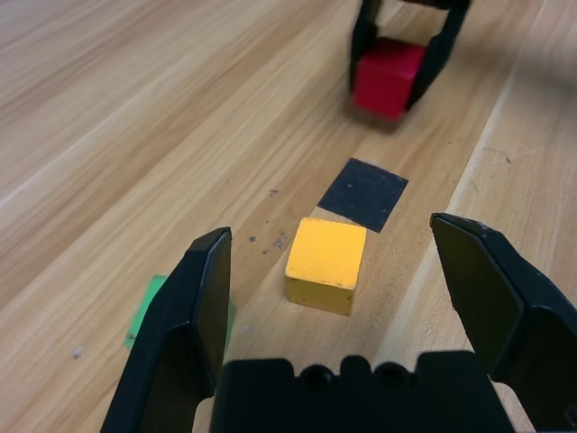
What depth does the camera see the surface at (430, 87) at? roughly 0.332 m
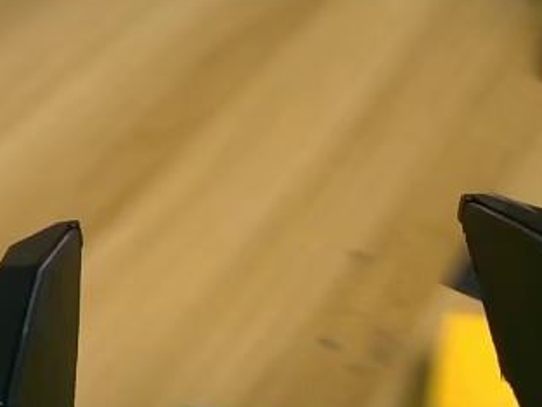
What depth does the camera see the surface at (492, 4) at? roughly 0.423 m
